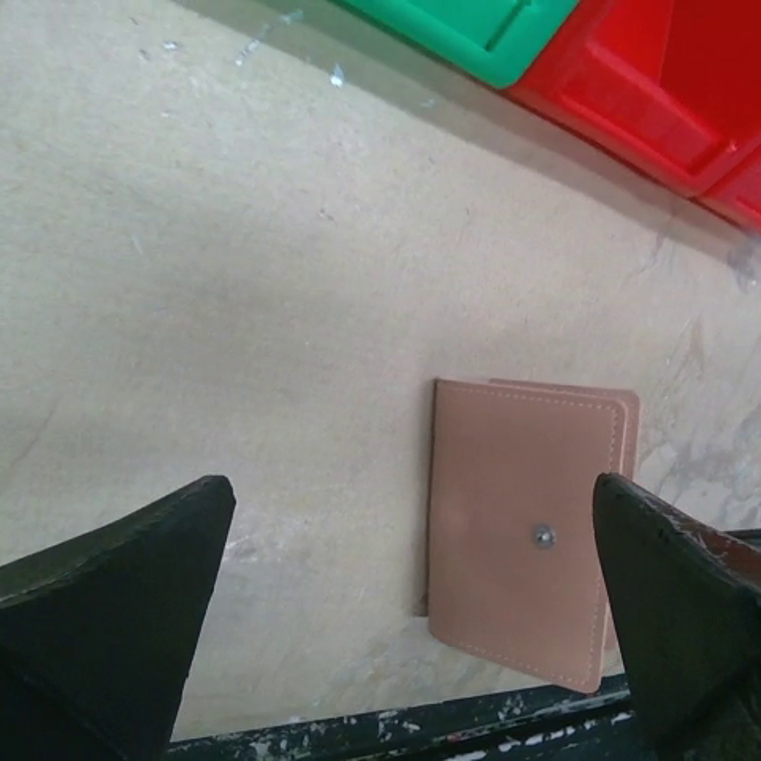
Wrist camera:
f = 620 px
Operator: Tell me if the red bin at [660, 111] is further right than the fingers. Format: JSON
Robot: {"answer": true}
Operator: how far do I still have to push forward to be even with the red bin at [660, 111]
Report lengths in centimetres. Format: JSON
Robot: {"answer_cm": 16.2}
